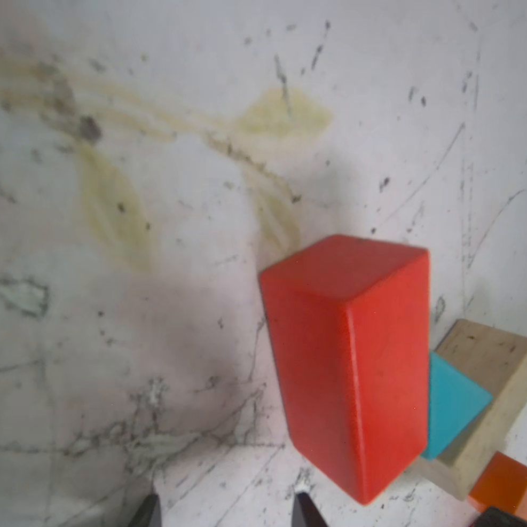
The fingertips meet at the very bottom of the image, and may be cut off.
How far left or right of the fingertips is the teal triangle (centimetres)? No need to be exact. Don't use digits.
seven centimetres to the right
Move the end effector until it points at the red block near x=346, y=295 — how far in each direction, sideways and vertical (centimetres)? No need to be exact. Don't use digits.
two centimetres to the right / six centimetres up
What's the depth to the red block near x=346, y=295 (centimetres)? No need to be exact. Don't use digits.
seven centimetres
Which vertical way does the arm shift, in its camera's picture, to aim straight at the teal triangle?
up
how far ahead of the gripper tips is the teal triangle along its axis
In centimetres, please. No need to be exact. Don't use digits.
three centimetres
